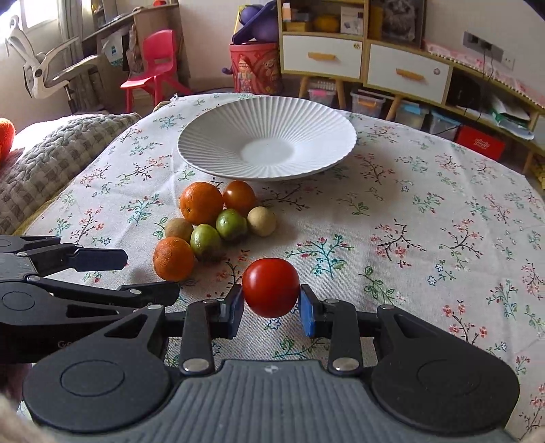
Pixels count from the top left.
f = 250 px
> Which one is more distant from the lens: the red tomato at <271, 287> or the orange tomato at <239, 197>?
The orange tomato
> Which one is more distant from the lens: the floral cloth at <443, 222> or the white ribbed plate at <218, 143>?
The white ribbed plate
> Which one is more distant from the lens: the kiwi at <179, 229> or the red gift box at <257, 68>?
The red gift box
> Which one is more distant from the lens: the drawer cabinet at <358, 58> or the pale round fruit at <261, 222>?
The drawer cabinet
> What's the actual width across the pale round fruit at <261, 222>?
2.4 centimeters
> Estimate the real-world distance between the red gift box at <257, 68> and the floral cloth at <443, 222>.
116.6 centimeters
